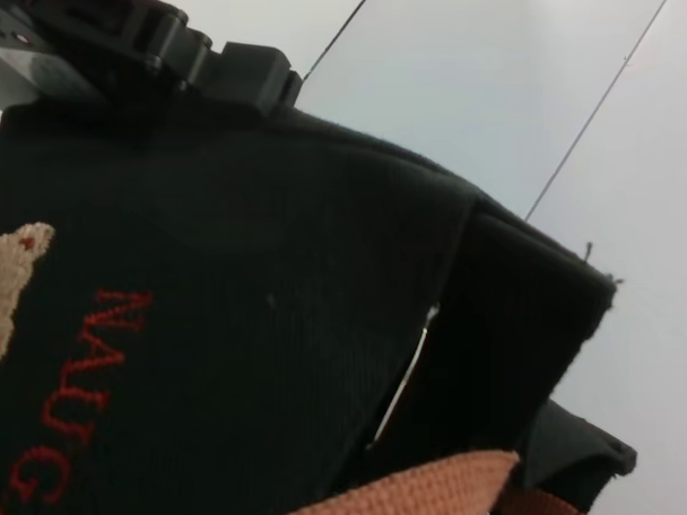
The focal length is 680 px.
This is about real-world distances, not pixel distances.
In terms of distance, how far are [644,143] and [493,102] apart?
16.0 centimetres

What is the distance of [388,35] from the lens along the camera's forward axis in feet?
2.74

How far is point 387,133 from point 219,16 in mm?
231

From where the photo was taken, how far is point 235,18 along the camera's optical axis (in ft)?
2.59

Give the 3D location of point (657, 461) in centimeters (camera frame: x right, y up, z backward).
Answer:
(23.4, -15.3, -51.6)

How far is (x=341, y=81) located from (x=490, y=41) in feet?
0.59

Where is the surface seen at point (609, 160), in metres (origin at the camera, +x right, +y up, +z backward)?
(0.250, 0.091, -0.648)

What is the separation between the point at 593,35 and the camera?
71.5 cm

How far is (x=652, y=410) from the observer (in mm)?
534

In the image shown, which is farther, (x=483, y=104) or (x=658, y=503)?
(x=483, y=104)

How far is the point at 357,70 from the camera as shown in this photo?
0.83 metres

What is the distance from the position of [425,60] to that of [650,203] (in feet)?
1.02

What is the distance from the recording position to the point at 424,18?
0.83m

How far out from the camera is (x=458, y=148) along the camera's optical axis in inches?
28.26

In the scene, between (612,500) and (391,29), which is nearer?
(612,500)

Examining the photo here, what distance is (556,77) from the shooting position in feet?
2.33

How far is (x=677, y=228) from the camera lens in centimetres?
59.4

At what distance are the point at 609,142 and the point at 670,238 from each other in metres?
0.12

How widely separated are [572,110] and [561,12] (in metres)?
0.13

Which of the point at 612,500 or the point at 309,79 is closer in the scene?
the point at 612,500

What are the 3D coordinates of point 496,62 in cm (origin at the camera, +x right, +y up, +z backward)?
(16.7, 21.3, -75.1)
